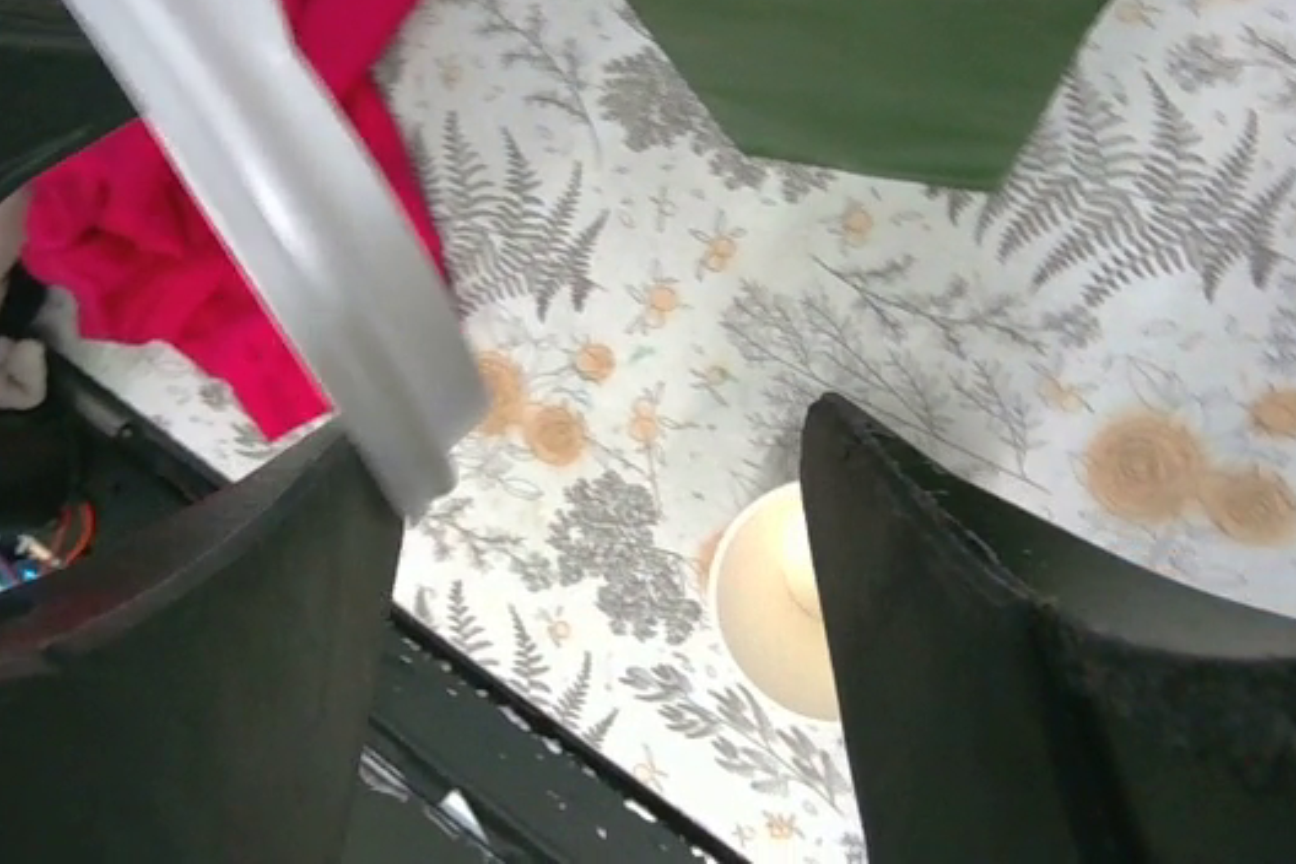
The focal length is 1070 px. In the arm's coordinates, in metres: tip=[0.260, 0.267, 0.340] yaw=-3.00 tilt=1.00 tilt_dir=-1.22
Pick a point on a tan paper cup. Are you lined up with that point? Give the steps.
Tan paper cup: at (759, 582)
Going straight down, the gripper lands at: (844, 395)
Error right in the picture ≈ -0.021 m
Error up in the picture ≈ -0.066 m
Picture right, in the arm's axes = (cos(yaw), sin(yaw)) = (cos(-3.00), sin(-3.00)) = (-0.990, -0.141)
Picture up, in the arm's axes = (-sin(yaw), cos(yaw)) = (0.141, -0.990)
Move = error right · picture right + error up · picture up = -0.021 · (-0.990, -0.141) + (-0.066) · (0.141, -0.990) = (0.011, 0.068) m
New position = tip + move = (0.260, 0.267) + (0.011, 0.068) = (0.271, 0.335) m
Length of the move = √(0.011² + 0.068²) = 0.069 m
Lined up (within 0.02 m)? 0.069 ≥ 0.02, so no
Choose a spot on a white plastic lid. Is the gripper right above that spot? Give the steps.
White plastic lid: at (180, 15)
Going straight down, the gripper lands at: (844, 395)
Error right in the picture ≈ -0.030 m
Error up in the picture ≈ 0.045 m
Picture right, in the arm's axes = (cos(yaw), sin(yaw)) = (cos(-3.00), sin(-3.00)) = (-0.990, -0.141)
Picture up, in the arm's axes = (-sin(yaw), cos(yaw)) = (0.141, -0.990)
Move = error right · picture right + error up · picture up = -0.030 · (-0.990, -0.141) + 0.045 · (0.141, -0.990) = (0.036, -0.040) m
New position = tip + move = (0.260, 0.267) + (0.036, -0.040) = (0.296, 0.227) m
Length of the move = √(0.036² + (-0.040)²) = 0.054 m
Lined up (within 0.02 m)? 0.054 ≥ 0.02, so no
